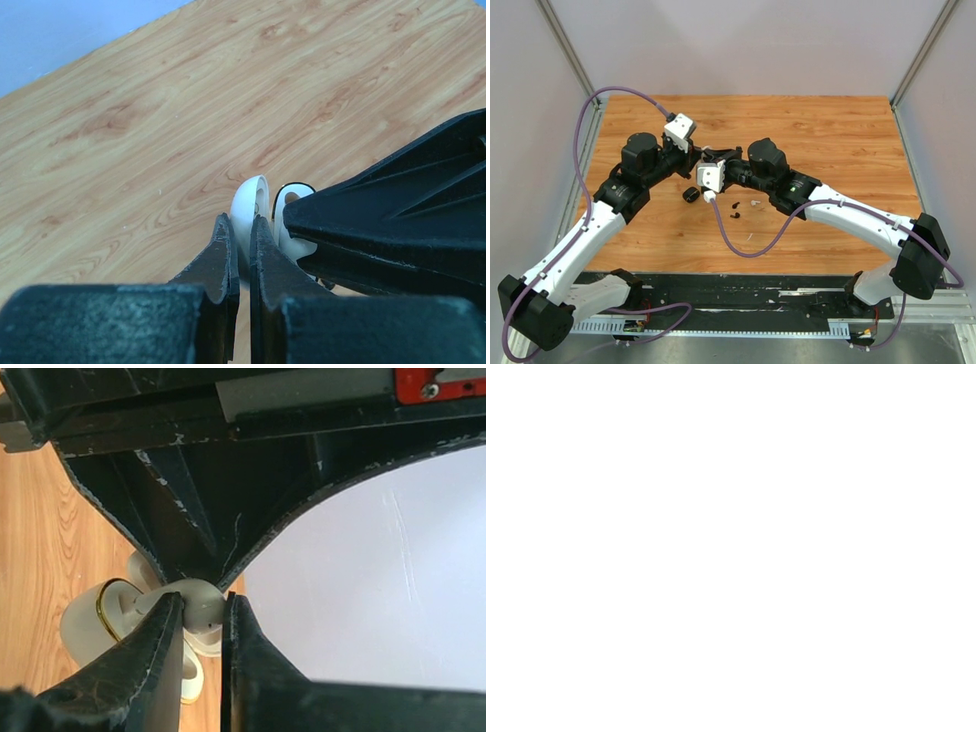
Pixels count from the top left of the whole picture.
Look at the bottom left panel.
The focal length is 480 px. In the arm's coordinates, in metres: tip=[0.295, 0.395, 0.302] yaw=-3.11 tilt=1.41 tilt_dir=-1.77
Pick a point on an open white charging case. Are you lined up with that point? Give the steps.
Open white charging case: at (89, 623)
Where the gripper would land if lowered straight down: (103, 626)
Error right in the picture: about -0.004 m
Error up in the picture: about 0.000 m
Picture right, in the arm's axes = (cos(yaw), sin(yaw)) = (cos(-3.11), sin(-3.11)) = (-1.000, -0.032)
Picture up, in the arm's axes = (-sin(yaw), cos(yaw)) = (0.032, -1.000)
Move = error right * picture right + error up * picture up = -0.004 * (-1.000, -0.032) + 0.000 * (0.032, -1.000) = (0.004, 0.000) m
Goal = tip + move = (0.295, 0.395) + (0.004, 0.000) = (0.299, 0.395) m
Distance to move = sqrt(0.004^2 + 0.000^2) = 0.004 m
Lined up (within 0.02 m)? 0.004 < 0.02, so yes
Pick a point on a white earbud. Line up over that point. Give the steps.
White earbud: at (200, 602)
Where the gripper would land if lowered straight down: (103, 626)
Error right in the picture: about -0.003 m
Error up in the picture: about 0.000 m
Picture right, in the arm's axes = (cos(yaw), sin(yaw)) = (cos(-3.11), sin(-3.11)) = (-1.000, -0.032)
Picture up, in the arm's axes = (-sin(yaw), cos(yaw)) = (0.032, -1.000)
Move = error right * picture right + error up * picture up = -0.003 * (-1.000, -0.032) + 0.000 * (0.032, -1.000) = (0.003, 0.000) m
Goal = tip + move = (0.295, 0.395) + (0.003, 0.000) = (0.298, 0.395) m
Distance to move = sqrt(0.003^2 + 0.000^2) = 0.003 m
Lined up before the move (within 0.02 m)? 0.003 < 0.02, so yes
